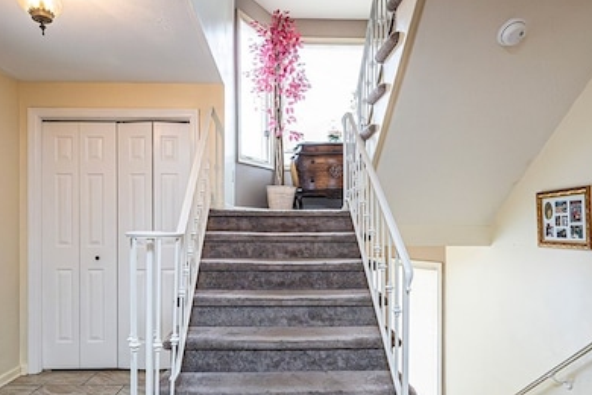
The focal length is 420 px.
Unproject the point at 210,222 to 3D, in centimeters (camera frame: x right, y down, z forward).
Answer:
(-66, 20, 324)

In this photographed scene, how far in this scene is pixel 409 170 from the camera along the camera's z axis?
3.05m

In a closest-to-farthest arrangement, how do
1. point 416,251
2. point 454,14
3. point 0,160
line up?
point 454,14, point 0,160, point 416,251

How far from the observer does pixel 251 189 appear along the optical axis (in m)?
4.74

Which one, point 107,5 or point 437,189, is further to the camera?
point 437,189

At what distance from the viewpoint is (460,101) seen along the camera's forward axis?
8.45ft

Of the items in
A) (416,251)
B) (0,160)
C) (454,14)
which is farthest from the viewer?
(416,251)

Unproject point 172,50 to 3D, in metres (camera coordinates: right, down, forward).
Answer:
(-0.81, -0.94, 2.78)

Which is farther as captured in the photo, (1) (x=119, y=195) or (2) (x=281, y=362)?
(1) (x=119, y=195)

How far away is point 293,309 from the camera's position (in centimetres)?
249

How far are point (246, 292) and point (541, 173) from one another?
206 cm

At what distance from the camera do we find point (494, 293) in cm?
340

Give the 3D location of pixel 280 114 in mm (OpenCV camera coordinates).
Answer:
(-168, -823, 4343)

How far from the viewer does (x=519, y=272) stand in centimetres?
308

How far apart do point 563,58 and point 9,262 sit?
12.7ft

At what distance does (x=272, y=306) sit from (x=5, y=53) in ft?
7.84

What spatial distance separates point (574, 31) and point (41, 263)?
3810 millimetres

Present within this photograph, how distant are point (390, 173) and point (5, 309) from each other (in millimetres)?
2998

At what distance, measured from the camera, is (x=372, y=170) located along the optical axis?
102 inches

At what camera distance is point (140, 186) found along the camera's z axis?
3.35 meters

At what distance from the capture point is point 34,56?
2.83m

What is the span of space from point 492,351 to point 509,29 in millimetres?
2455

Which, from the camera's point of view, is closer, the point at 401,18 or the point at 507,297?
the point at 401,18
